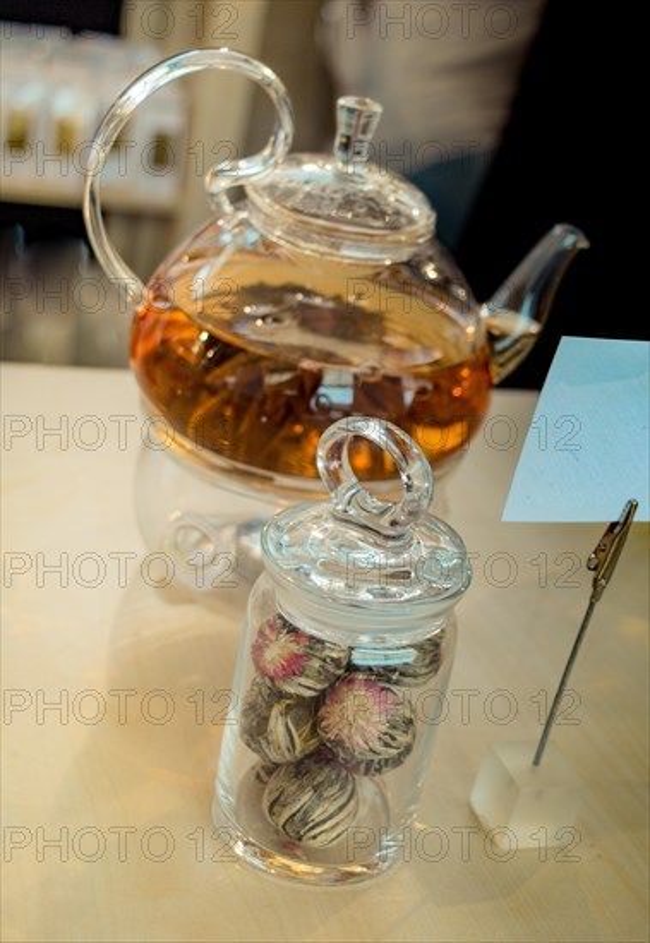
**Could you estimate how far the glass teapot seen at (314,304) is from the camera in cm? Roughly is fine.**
72

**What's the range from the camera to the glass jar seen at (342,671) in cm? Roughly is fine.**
56

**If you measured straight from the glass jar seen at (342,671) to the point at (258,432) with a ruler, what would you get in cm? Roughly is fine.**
17

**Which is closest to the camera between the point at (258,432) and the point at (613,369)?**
point at (613,369)

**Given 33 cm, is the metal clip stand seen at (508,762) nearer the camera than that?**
No

